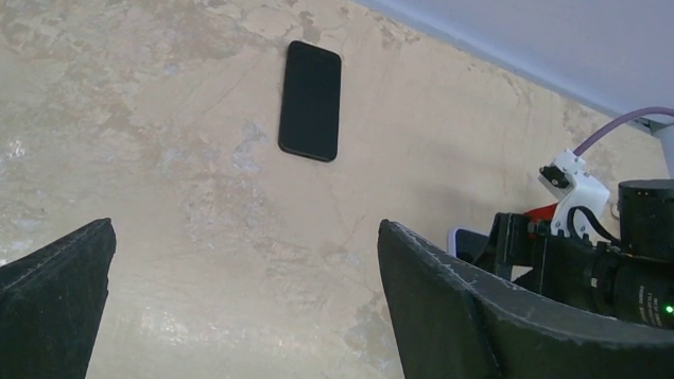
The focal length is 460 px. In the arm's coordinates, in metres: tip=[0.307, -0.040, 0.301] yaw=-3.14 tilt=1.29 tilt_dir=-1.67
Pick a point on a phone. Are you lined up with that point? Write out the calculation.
Phone: at (311, 89)
Spot straight below the gripper: (138, 311)
Gap right in the image ≈ 0.166 m
Gap up in the image ≈ 0.256 m
Image right, in the arm's axes = (cos(yaw), sin(yaw)) = (cos(-3.14), sin(-3.14)) = (-1.000, -0.002)
Image up, in the arm's axes = (-sin(yaw), cos(yaw)) = (0.002, -1.000)
Move = gap right × image right + gap up × image up = 0.166 × (-1.000, -0.002) + 0.256 × (0.002, -1.000) = (-0.165, -0.256) m
Target = tip + move = (0.307, -0.040) + (-0.165, -0.256) = (0.142, -0.296) m
Length of the move = √((-0.165)² + (-0.256)²) = 0.305 m
Lined up (within 0.02 m)? 0.305 ≥ 0.02, so no
